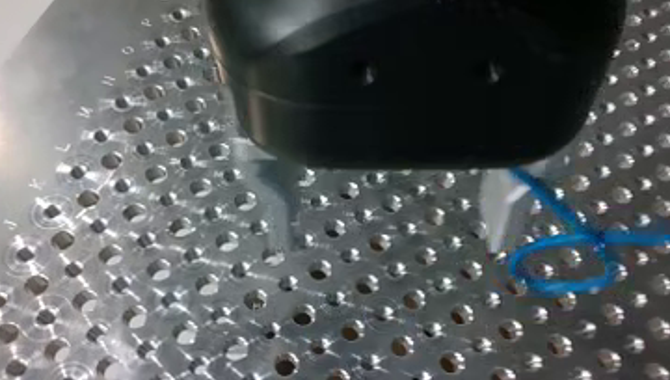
Q1. How far does point (174, 125) lie from the point of view of this shot?
A1. 26.0 cm

Q2. Give me the range from the camera to point (53, 103).
A2. 26.0 cm

Q3. For the log: distance between point (2, 67) and point (557, 244)?
A3. 26.5 cm

Q4. How far does point (2, 67) lie from the point of view of this shot?
A4. 26.9 cm

Q5. How far does the camera sit from point (592, 287)?
A5. 23.7 cm

